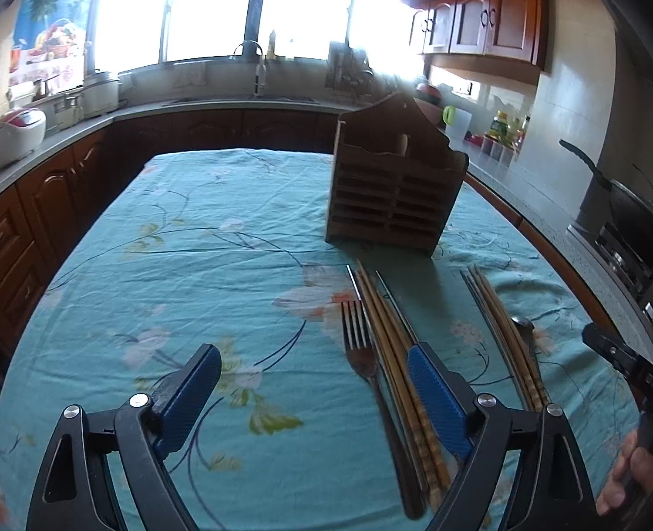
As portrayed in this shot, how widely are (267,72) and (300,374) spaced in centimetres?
175.2

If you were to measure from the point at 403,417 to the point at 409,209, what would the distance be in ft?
0.710

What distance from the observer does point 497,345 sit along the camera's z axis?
0.742 feet

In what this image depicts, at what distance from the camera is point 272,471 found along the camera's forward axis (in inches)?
4.86

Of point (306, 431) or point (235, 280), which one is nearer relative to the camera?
point (306, 431)

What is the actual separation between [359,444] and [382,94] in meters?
1.768

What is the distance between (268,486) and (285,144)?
1308mm

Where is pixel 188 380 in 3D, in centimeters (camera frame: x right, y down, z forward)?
(-4.7, 4.0, 7.8)

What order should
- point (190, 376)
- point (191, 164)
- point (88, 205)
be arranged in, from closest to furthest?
1. point (190, 376)
2. point (191, 164)
3. point (88, 205)

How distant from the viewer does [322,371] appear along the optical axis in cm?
18.6

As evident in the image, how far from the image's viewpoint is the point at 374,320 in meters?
0.230

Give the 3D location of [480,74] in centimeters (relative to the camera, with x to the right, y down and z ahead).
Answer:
(92.5, -112.3, 108.6)

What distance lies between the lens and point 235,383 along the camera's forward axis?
0.165 metres

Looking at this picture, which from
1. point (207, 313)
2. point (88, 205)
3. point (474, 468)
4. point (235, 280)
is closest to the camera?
point (474, 468)

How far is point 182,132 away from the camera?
1.048 metres

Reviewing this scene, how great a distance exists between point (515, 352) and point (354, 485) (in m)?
0.206

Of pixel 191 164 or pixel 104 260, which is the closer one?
pixel 104 260

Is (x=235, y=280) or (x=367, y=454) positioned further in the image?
(x=235, y=280)

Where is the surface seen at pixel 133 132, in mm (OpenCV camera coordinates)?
(-950, -677, 963)

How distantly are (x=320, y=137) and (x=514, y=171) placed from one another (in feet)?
2.920

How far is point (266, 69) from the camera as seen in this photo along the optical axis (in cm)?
131.6

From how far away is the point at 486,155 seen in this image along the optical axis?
92.2cm

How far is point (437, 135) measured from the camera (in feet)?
0.929
